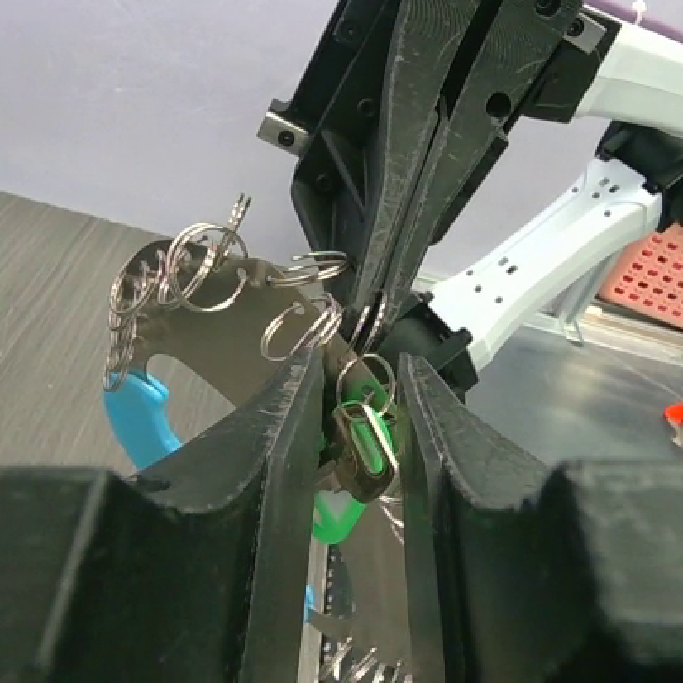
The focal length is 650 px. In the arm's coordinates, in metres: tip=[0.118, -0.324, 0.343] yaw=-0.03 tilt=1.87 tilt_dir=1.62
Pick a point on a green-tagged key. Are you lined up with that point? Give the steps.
Green-tagged key: at (362, 444)
Spot straight below the gripper: (331, 432)
Offset right in the image ≈ 0.009 m
Offset up in the image ≈ 0.003 m
Image right, in the arm's axes = (cos(yaw), sin(yaw)) = (cos(-0.03), sin(-0.03)) = (1.000, -0.030)
Image up, in the arm's axes = (-sin(yaw), cos(yaw)) = (0.030, 1.000)
Move = offset right · image right + offset up · image up = 0.009 · (1.000, -0.030) + 0.003 · (0.030, 1.000) = (0.009, 0.003) m
New position = tip + move = (0.118, -0.324) + (0.009, 0.003) = (0.127, -0.321) m
Distance to move = √(0.009² + 0.003²) = 0.009 m
Lined up (within 0.02 m)? 0.009 < 0.02, so yes
